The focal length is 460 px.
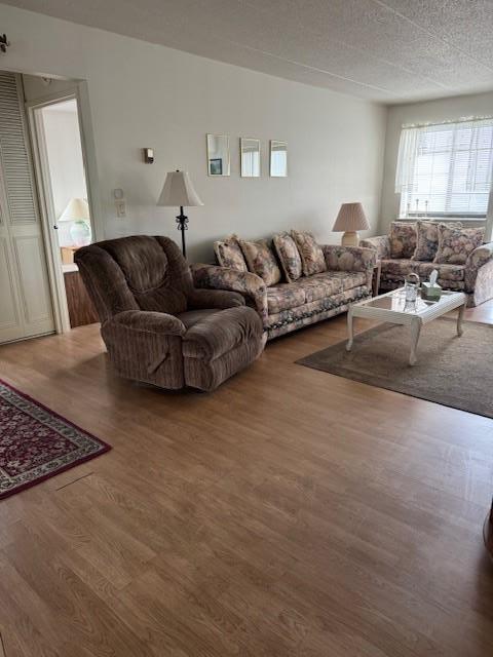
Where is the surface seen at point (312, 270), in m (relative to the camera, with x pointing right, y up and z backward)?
(0.72, 0.63, -4.98)

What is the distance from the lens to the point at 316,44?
375 centimetres

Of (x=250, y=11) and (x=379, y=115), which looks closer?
(x=250, y=11)

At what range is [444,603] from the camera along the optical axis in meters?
1.51

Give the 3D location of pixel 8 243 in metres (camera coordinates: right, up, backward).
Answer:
(-2.14, 0.76, -4.11)

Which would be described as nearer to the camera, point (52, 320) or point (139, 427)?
point (139, 427)

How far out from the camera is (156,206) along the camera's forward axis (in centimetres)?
404

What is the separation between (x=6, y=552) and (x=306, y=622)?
3.82 ft

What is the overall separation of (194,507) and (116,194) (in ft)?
8.87

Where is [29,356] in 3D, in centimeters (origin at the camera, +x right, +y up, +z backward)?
(-185, -24, -388)

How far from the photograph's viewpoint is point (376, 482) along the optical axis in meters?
2.14

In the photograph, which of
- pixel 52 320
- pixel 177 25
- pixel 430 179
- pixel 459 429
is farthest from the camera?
pixel 430 179

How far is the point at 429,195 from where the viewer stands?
21.6 ft

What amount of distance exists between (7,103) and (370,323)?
154 inches

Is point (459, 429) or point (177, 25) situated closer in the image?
point (459, 429)

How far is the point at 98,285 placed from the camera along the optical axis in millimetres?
3197

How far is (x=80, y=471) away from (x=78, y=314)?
2769 mm

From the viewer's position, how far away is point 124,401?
9.96ft

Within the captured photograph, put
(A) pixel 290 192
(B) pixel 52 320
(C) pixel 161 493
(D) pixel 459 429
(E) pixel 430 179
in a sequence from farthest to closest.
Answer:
(E) pixel 430 179 > (A) pixel 290 192 > (B) pixel 52 320 > (D) pixel 459 429 > (C) pixel 161 493

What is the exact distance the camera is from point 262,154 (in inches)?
193

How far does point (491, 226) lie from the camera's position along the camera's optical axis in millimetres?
6066

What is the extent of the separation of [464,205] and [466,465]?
5041mm

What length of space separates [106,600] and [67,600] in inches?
5.3
